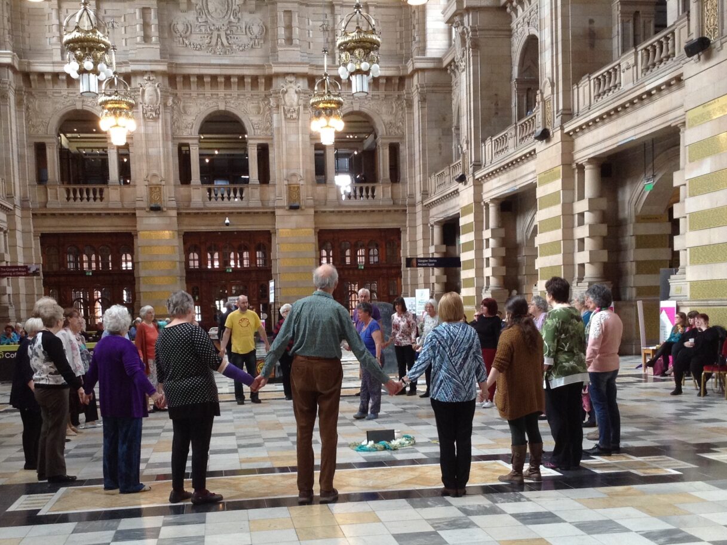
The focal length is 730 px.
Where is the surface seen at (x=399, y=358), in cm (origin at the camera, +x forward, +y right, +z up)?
(1213, 60, -142)

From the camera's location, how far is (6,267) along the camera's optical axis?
67.7ft

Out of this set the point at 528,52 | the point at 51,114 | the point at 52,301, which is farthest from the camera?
the point at 51,114

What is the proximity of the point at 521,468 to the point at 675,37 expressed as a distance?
922 centimetres

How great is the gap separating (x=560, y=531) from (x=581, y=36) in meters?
13.8

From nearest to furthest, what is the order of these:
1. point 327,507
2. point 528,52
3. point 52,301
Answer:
point 327,507
point 52,301
point 528,52

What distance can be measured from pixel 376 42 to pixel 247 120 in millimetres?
16671

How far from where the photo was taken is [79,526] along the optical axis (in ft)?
17.1

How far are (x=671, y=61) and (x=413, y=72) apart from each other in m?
15.8

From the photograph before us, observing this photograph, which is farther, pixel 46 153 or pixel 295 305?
pixel 46 153

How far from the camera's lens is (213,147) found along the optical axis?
109 ft

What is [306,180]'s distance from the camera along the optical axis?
1079 inches

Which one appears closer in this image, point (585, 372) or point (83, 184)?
point (585, 372)

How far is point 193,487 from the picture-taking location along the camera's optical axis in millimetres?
5734

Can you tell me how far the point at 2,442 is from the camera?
29.1 ft

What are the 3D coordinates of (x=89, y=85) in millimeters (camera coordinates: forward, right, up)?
(10934, -4081, 2798)

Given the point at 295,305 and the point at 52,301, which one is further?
the point at 52,301

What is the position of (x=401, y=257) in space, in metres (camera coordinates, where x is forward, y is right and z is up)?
(29.04, 1.49, 0.59)

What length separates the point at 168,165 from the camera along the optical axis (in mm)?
26667

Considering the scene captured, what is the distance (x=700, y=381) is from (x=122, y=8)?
2359cm

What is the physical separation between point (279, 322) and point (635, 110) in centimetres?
966

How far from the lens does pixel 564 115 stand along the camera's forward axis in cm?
1617

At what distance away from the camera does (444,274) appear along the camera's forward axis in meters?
26.8
